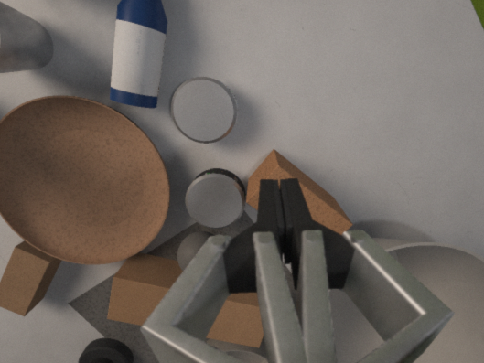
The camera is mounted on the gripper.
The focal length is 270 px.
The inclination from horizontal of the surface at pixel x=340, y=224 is 0°.
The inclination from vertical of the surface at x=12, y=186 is 62°.
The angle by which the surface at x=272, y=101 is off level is 0°.
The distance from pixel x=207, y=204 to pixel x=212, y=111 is 13.0 cm.
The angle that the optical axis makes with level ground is 71°.
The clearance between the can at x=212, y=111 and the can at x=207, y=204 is 4.2 cm.
